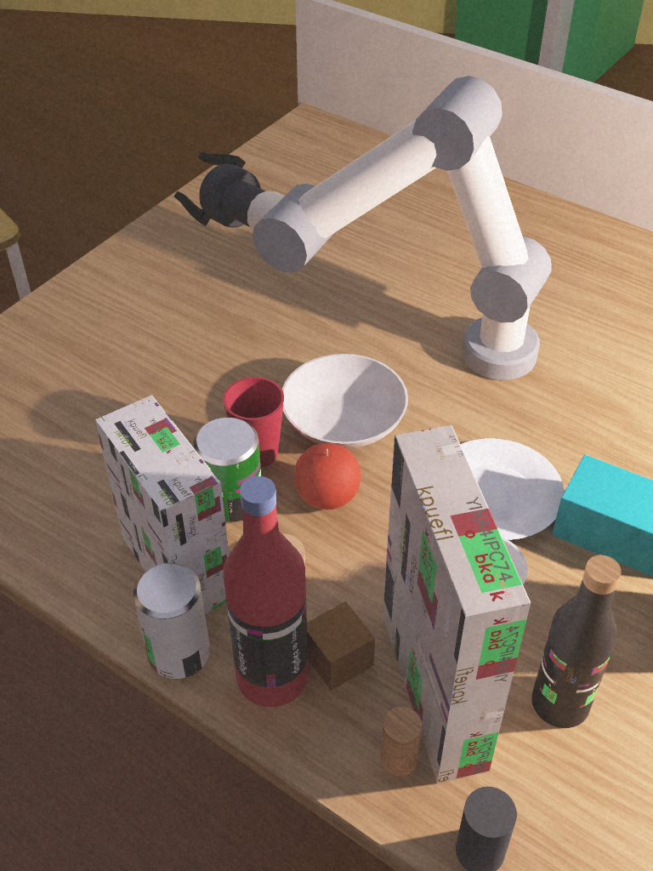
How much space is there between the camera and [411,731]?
97.8cm

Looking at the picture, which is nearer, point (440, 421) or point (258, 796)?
point (440, 421)

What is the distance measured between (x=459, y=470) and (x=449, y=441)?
0.036 metres

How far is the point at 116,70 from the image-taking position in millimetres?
3744

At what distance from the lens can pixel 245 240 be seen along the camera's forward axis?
162.1 cm

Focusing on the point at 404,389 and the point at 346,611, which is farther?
the point at 404,389

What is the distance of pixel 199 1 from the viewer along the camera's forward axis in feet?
12.994

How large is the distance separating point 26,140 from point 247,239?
2100mm

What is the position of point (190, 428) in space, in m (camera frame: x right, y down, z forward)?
(-0.175, -0.009, 1.346)

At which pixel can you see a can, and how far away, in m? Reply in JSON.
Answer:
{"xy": [173, 620], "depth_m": 1.013}

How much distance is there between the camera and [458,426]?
1346 mm

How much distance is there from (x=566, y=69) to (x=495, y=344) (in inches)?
101.11

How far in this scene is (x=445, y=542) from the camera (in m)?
0.853

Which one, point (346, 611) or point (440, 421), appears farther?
point (440, 421)

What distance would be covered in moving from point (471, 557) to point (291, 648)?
248mm

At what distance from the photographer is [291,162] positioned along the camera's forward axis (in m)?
1.772

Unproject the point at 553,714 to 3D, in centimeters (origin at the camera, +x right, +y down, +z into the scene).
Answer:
(22.7, 27.8, 104.4)

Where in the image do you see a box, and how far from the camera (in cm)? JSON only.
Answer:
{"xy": [450, 602], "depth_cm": 84.3}

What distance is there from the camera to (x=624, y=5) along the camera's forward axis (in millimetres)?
3585
